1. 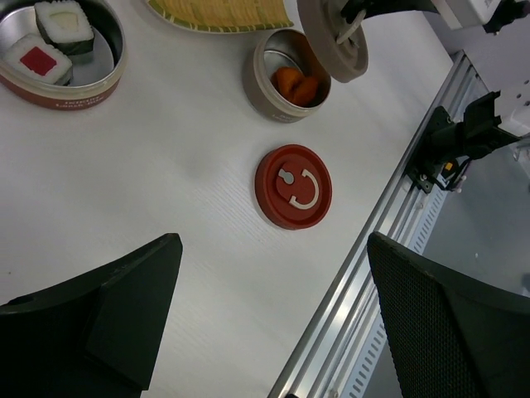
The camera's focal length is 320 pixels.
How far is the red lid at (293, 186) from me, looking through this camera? 430 millimeters
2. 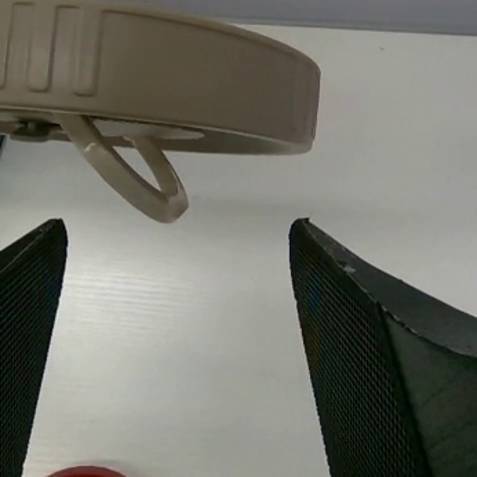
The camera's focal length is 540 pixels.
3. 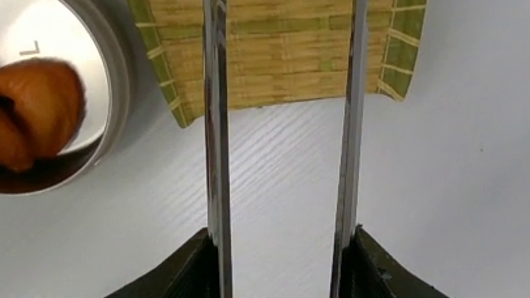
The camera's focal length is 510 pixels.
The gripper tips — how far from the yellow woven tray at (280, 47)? 153 millimeters
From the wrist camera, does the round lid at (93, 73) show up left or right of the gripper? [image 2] left
